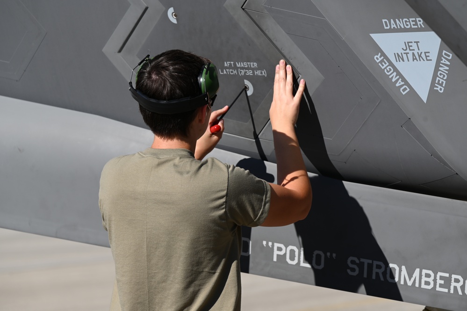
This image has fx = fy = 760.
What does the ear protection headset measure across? 0.18 m
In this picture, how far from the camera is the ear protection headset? Close to 1.62 m.
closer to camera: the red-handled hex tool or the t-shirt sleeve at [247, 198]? The t-shirt sleeve.
